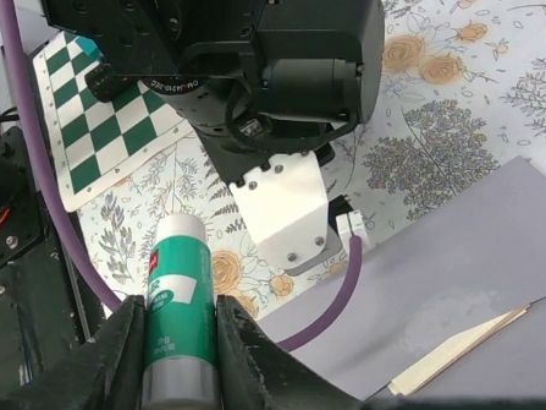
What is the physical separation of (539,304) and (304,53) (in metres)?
0.217

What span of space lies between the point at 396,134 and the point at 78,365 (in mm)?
383

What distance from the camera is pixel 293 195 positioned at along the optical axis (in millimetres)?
339

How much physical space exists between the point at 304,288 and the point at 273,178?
0.098 metres

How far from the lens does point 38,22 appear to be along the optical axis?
76.8 cm

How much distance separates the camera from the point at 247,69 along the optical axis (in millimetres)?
250

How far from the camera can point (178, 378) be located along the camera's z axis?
114 millimetres

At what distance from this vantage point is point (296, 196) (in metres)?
0.337

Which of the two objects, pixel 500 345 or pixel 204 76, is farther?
pixel 500 345

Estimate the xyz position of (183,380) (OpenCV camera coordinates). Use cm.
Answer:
(-2.0, 3.9, 11.4)

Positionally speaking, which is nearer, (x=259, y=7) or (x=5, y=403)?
(x=5, y=403)

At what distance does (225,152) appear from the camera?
0.356 metres

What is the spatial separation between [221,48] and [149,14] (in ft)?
0.127

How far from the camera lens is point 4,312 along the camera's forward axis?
0.501m

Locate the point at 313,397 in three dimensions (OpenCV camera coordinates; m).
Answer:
(0.006, 0.028, 0.078)

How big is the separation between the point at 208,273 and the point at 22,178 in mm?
513

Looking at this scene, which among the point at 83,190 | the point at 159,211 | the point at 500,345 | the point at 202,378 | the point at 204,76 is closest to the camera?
the point at 202,378

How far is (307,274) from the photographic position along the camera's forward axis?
40.8cm

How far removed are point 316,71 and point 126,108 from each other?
38.0 cm

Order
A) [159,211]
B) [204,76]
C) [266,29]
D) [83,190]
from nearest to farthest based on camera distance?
[266,29], [204,76], [159,211], [83,190]

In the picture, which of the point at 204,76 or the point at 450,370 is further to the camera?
the point at 450,370

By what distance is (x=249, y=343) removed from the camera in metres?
0.103

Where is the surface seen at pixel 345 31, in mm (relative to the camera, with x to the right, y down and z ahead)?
(28, -71, 229)
